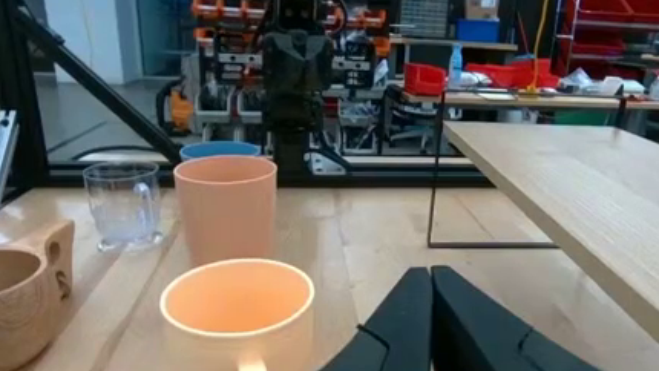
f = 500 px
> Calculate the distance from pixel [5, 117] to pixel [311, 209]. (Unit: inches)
around 16.4 inches
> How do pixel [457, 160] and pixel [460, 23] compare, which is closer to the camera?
pixel [457, 160]
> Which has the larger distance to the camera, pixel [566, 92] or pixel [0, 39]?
pixel [566, 92]
